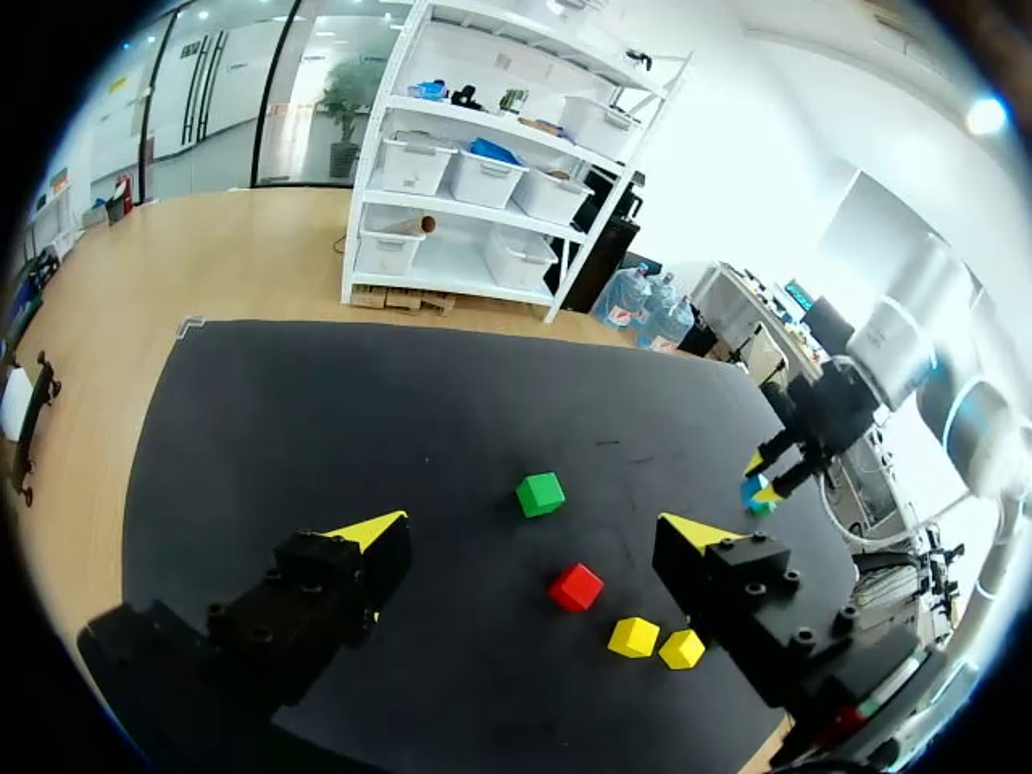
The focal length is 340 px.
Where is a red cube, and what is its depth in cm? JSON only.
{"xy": [574, 589], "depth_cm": 24.2}
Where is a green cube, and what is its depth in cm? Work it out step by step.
Pixel: (539, 492)
Edges: (519, 501), (560, 487)
Apparent size = √((560 − 519)² + (501 − 487)²) = 43 px
Real size ≈ 4.0 cm
Depth = focal length × real size ÷ apparent size = 340 × 4.0 ÷ 43 = 31.6 cm
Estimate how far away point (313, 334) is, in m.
0.334
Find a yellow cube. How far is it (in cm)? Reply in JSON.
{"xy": [636, 636], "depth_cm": 22.6}
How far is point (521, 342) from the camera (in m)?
0.475
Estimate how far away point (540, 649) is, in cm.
22.1
